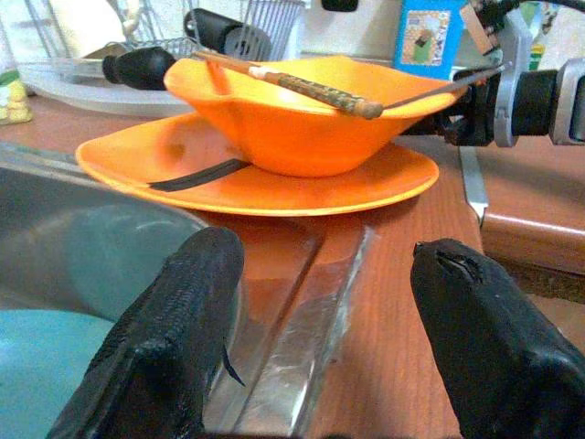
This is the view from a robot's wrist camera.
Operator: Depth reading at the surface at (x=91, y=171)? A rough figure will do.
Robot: 193 mm
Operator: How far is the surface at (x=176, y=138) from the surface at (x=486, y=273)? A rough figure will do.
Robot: 243 mm
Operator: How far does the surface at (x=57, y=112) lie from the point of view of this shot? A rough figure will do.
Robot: 400 mm
